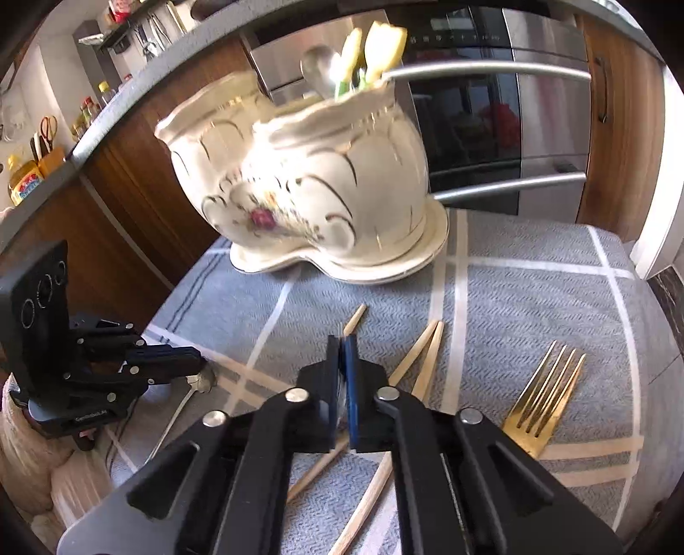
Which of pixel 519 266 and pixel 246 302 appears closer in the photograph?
pixel 519 266

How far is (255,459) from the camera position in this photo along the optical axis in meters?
0.052

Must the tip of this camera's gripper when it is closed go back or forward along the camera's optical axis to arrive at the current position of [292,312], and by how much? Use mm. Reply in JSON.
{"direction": "forward", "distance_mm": 57}

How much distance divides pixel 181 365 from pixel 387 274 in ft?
0.494

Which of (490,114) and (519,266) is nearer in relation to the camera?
(519,266)

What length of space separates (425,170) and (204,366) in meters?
0.193

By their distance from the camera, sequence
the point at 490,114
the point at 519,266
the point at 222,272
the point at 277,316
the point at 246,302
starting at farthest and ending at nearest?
the point at 490,114, the point at 222,272, the point at 246,302, the point at 277,316, the point at 519,266

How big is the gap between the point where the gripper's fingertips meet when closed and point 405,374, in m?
0.036

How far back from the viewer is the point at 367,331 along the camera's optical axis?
15.7 centimetres

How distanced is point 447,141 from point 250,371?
42.2cm

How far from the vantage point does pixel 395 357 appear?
138mm

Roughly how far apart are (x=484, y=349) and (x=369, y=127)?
0.408 feet

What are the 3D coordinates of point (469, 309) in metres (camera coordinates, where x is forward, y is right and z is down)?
(0.140, 0.076, 0.017)

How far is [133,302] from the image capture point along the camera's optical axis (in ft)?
1.632

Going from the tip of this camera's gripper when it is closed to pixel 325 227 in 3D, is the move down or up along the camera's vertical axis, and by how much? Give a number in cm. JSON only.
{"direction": "up", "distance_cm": 6.3}

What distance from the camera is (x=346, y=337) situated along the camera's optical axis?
0.386ft

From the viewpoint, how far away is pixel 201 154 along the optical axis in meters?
0.129

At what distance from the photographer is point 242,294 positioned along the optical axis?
21.9 cm

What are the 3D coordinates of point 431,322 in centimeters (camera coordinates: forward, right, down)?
(14.4, 5.4, 2.5)

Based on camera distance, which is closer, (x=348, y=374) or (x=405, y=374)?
(x=348, y=374)

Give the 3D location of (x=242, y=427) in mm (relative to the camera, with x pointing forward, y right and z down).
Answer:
(69, -30, 46)

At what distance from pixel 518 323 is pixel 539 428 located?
61 millimetres

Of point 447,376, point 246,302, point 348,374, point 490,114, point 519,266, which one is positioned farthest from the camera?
point 490,114

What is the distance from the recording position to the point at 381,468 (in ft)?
0.329

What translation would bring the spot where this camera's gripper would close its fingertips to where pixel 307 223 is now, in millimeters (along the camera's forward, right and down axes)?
(7, -18, -66)

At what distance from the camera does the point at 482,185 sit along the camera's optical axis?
1.244 ft

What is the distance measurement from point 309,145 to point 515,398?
15.3cm
